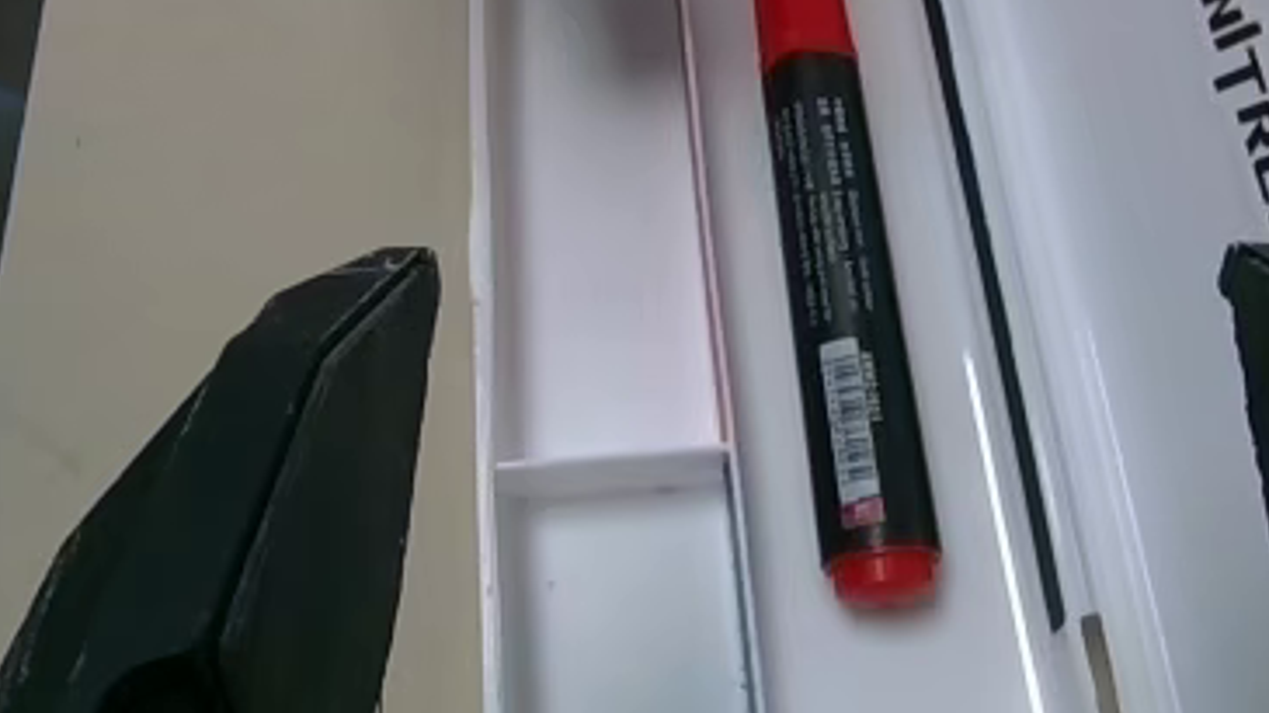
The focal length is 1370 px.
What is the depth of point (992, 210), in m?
0.24
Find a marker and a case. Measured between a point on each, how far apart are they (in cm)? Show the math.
Marker: pixel (860, 408), depth ≈ 21.0 cm
Case: pixel (1208, 1), depth ≈ 20.5 cm
Offset across the image ≈ 8.1 cm
Depth offset = 21.0 - 20.5 = 0.5 cm
Total distance = √(offset across the image² + depth offset²) = √(8.1² + 0.5²) = 8.1 cm
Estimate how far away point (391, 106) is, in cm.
24.6
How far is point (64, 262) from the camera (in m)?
0.23
